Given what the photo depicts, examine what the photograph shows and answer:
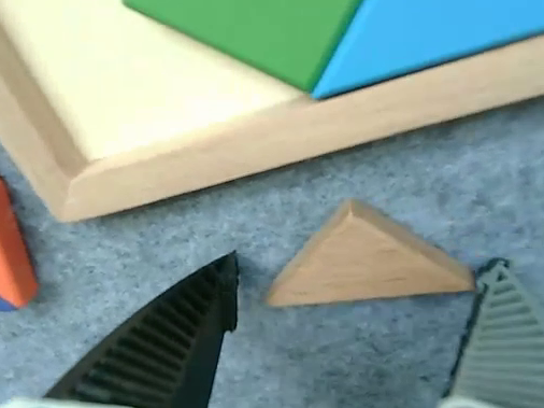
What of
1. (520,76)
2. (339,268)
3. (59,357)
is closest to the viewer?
(520,76)

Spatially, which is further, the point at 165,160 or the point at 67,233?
the point at 67,233

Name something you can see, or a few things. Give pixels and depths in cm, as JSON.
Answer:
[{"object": "carpet", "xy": [339, 379], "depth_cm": 14.0}, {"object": "plain wooden triangle", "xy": [369, 258], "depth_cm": 10.7}, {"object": "square wooden tray", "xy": [229, 150], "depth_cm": 9.5}]

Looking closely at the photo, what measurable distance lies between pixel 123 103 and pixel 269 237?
0.045m

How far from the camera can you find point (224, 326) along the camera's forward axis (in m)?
0.120

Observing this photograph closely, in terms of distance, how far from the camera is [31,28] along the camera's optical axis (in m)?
0.090

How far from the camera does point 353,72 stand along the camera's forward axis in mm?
84

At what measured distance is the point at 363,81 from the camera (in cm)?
8.5

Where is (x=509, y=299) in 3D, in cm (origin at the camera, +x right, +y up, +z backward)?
(4.8, -1.9, -10.1)

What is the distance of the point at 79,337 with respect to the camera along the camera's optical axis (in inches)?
5.45

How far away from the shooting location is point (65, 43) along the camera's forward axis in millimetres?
91

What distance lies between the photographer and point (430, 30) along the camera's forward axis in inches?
3.14

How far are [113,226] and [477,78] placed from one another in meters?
0.085

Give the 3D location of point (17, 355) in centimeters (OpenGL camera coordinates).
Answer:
(-7.7, -4.6, -14.4)

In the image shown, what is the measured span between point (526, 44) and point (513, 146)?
0.024m

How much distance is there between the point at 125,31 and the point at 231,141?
28 millimetres

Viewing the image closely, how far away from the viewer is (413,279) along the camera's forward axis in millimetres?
109

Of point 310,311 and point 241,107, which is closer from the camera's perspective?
point 241,107
